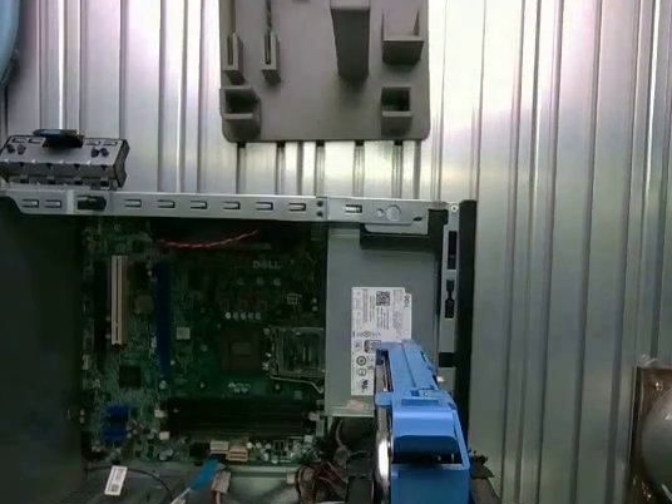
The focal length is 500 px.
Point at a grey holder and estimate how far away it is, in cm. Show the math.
Position in the image: (324, 64)
Endpoints: (221, 65), (428, 65)
Apparent span = 428 − 221 = 207 px
Real span ≈ 20.1 cm
Distance from the camera = focal length × real span / apparent span = 500 × 20.1 / 207 = 48.6 cm
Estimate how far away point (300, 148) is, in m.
0.501
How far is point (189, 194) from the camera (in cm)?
32.9
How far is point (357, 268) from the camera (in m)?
0.349
